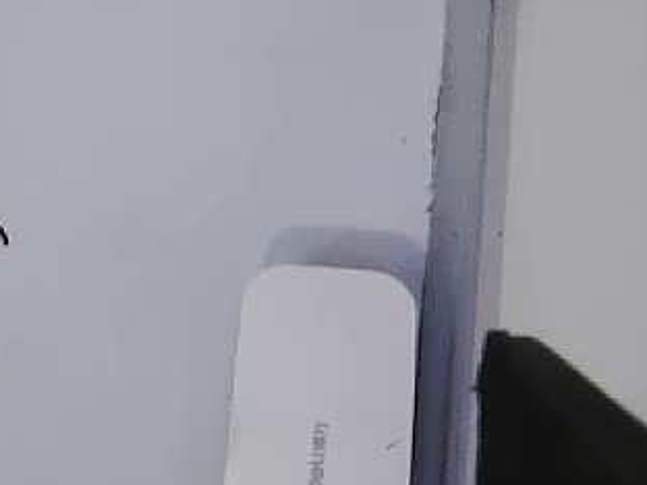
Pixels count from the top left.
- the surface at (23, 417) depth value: 37.9cm
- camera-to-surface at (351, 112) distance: 40.6cm
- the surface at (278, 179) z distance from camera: 40.0cm
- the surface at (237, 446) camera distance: 37.5cm
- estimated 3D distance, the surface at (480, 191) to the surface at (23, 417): 19.5cm
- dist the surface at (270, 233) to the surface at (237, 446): 8.1cm
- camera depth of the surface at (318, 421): 37.7cm
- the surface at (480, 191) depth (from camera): 40.3cm
